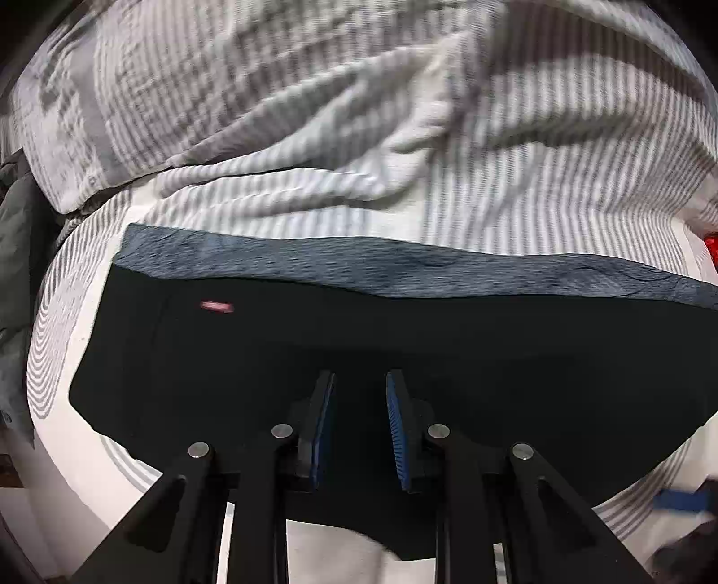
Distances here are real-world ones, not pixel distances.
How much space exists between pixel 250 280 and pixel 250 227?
7.8cm

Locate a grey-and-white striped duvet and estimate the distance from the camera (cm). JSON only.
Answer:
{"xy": [359, 112], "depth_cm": 19.4}

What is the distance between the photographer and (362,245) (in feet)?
0.579

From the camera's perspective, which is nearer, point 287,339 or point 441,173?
point 287,339

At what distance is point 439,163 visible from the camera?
22.5 centimetres

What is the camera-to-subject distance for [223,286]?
0.574 ft

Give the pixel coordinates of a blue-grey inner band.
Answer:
[359, 265]

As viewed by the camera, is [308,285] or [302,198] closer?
[308,285]

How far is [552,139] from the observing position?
173mm

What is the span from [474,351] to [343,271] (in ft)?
0.322

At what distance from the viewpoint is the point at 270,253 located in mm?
177

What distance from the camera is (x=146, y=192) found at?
24.8 centimetres

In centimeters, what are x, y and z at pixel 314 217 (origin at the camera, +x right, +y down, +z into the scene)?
(-4.3, -8.0, 22.8)

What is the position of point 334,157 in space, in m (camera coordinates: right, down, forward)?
(-0.028, -0.140, 0.227)

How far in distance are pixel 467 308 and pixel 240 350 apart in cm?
15.0

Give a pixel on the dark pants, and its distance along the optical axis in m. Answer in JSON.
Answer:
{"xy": [404, 351], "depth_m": 0.163}

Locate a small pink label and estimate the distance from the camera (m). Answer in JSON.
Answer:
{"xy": [217, 307], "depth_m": 0.172}

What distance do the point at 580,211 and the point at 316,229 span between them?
26.5cm

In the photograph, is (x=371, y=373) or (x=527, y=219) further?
(x=527, y=219)

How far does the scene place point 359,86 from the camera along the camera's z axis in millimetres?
171

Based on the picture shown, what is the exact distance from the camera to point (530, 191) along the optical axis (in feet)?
0.675
